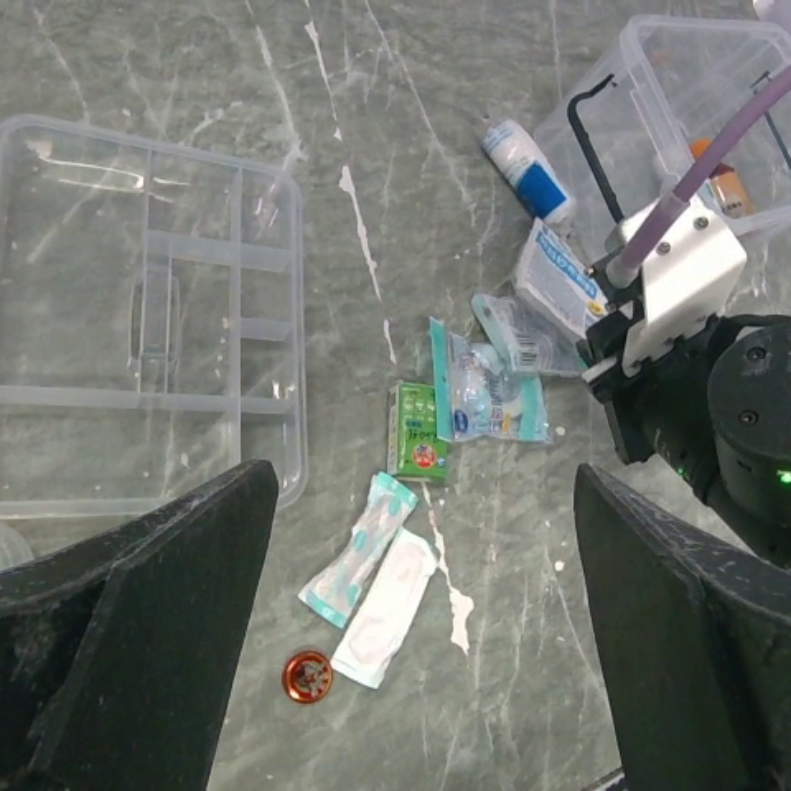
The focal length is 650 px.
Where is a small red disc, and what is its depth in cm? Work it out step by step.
Pixel: (308, 676)
Opposite edges: (308, 650), (308, 704)
Apparent size = 704 - 650 = 54 px
Actual size ≈ 2.7 cm
Distance from the camera = focal length × actual size / apparent size = 650 × 2.7 / 54 = 32.5 cm
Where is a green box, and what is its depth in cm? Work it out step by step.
Pixel: (417, 429)
Opposite edges: (417, 384), (417, 478)
Apparent size = 478 - 384 = 94 px
Actual size ≈ 5.7 cm
Distance from the camera = focal length × actual size / apparent size = 650 × 5.7 / 94 = 39.4 cm
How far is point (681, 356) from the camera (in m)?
0.320
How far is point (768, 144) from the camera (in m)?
0.592
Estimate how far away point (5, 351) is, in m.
0.317
